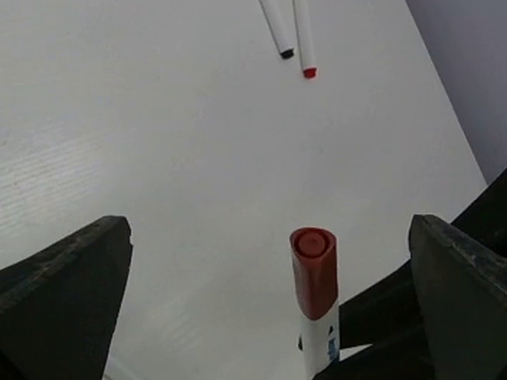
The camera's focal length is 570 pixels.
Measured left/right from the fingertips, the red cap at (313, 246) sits 1.2 cm to the right.
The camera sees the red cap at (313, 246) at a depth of 14.5 cm.
